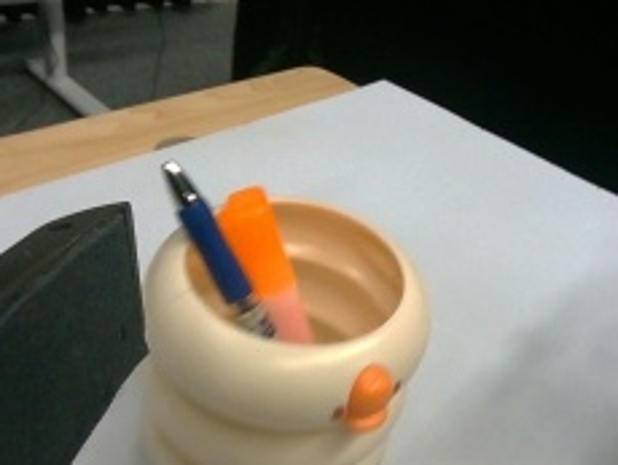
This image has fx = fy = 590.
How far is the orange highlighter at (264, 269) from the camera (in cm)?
22.5
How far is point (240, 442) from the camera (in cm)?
18.8
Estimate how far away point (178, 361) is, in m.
0.179
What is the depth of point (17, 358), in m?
0.061
